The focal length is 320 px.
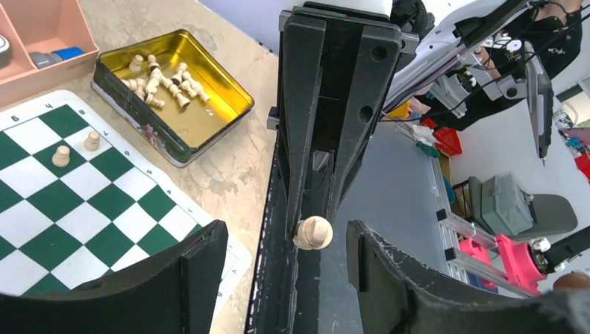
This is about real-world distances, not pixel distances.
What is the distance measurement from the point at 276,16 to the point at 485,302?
0.792 m

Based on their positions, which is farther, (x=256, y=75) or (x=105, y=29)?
(x=256, y=75)

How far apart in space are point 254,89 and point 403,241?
0.458m

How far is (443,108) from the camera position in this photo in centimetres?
140.9

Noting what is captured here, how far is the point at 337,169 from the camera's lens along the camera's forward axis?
0.599ft

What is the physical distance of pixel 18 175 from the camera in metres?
0.344

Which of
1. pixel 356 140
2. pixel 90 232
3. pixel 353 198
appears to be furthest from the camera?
pixel 353 198

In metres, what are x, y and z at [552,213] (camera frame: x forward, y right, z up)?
(1.956, 1.645, -0.298)

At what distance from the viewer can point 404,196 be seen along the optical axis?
793 millimetres

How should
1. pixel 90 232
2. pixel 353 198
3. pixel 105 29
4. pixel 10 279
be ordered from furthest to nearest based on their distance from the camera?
pixel 353 198
pixel 105 29
pixel 90 232
pixel 10 279

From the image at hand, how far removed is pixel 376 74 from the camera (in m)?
0.171

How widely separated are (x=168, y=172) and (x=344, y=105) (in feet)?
1.079

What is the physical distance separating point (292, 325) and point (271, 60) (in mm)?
557

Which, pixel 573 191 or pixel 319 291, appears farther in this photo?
pixel 573 191

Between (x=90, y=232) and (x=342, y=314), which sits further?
(x=342, y=314)

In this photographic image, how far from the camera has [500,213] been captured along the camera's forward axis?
76.01 inches

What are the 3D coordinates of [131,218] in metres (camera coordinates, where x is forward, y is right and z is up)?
(0.390, -0.196, -0.063)

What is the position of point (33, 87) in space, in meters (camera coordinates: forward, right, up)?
(0.385, -0.305, 0.093)

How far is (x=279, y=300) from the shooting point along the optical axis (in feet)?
1.483

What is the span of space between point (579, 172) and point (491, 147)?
2.113 ft

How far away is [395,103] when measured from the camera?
869 millimetres

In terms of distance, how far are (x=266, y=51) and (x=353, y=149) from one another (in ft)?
2.077

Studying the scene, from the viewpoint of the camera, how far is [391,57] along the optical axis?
0.546 ft
